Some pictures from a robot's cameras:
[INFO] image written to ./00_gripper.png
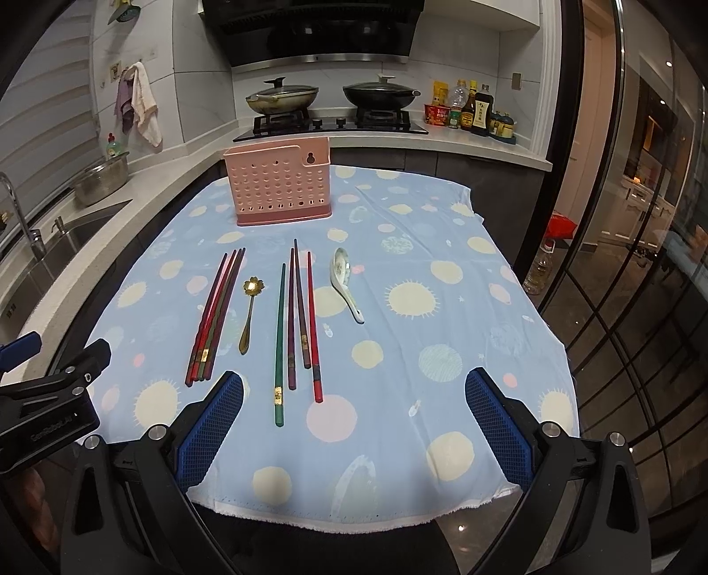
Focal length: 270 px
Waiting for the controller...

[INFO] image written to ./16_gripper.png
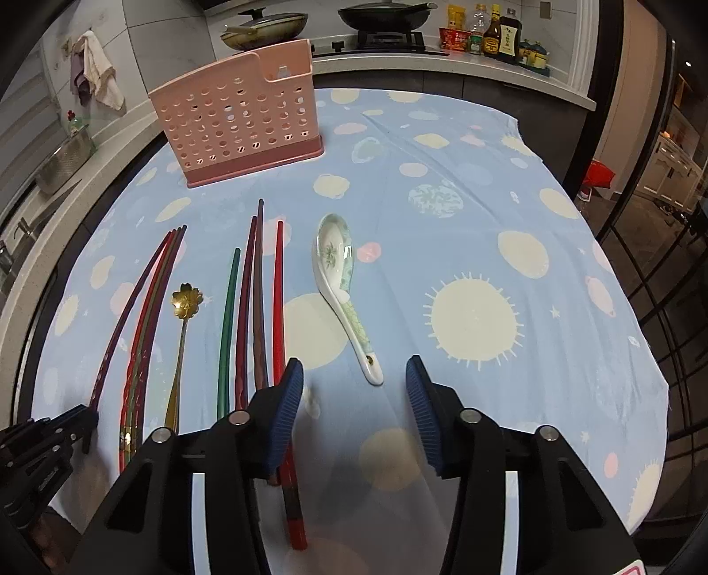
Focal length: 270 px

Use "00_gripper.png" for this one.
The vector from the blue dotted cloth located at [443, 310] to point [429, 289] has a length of 0.041 meters.
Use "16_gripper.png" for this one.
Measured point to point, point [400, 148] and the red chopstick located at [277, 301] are 0.235 meters apart.
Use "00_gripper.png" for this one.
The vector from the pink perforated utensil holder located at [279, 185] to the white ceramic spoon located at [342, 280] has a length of 0.223 meters.
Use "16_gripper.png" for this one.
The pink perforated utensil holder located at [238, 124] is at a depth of 0.235 meters.
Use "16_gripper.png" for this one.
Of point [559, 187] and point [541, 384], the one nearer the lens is point [541, 384].
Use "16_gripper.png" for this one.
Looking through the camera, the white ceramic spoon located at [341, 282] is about 0.185 meters away.
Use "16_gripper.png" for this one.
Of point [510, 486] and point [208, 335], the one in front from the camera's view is point [510, 486].
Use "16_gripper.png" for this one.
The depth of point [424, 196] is 0.235 meters.
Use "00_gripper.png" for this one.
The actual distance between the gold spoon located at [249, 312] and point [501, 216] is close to 1.108 meters.
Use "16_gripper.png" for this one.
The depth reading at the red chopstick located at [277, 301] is 0.183 meters.
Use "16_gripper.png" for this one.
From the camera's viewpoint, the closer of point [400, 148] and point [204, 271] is point [204, 271].
